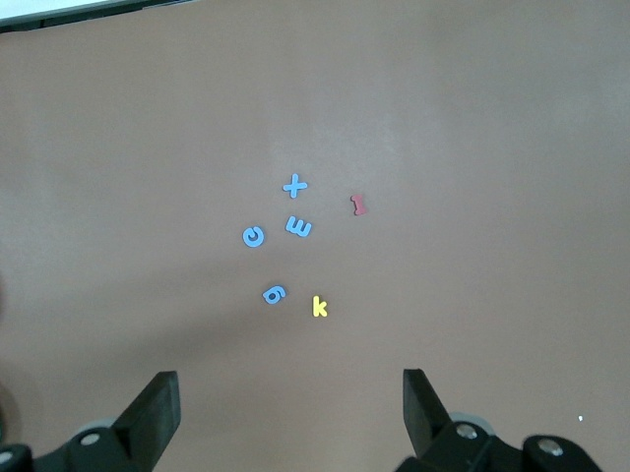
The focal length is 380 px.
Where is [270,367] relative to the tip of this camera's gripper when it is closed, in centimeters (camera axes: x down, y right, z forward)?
(15.2, -6.6, 45.7)

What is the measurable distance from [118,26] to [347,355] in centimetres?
61.8

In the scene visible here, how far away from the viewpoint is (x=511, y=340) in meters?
0.644

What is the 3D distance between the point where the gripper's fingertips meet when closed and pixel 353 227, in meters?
0.457

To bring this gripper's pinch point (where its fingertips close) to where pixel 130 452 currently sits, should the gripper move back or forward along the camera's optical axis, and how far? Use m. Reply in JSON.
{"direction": "back", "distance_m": 0.052}

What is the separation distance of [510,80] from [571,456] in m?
0.645

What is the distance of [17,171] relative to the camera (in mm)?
567

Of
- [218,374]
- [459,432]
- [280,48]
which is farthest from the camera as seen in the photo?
[218,374]

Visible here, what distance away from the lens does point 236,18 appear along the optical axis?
1.863 feet

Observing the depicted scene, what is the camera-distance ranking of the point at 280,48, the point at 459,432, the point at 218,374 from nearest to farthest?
the point at 459,432 < the point at 280,48 < the point at 218,374

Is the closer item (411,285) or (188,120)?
(188,120)

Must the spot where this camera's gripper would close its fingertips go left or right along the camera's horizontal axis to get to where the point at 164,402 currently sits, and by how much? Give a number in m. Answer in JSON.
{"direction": "left", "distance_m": 0.043}

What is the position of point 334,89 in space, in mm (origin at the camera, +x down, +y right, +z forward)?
(-228, 26, 587)

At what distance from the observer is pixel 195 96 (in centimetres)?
57.5

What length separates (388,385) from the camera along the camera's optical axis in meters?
0.637

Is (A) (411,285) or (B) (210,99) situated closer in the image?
(B) (210,99)

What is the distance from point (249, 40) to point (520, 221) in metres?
0.518

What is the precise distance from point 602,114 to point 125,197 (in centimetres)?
77.6

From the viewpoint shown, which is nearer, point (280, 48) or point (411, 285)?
point (280, 48)

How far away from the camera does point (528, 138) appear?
61.4cm

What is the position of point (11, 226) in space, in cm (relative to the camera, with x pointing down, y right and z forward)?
(-1.7, -46.5, 57.4)

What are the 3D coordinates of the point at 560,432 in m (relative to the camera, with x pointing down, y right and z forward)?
(0.344, 0.430, 0.666)

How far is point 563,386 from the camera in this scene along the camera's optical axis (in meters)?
0.658

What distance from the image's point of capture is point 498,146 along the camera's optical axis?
2.007 ft

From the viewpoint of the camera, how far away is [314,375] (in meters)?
0.627

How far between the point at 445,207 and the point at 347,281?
198 millimetres

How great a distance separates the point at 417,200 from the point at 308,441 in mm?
440
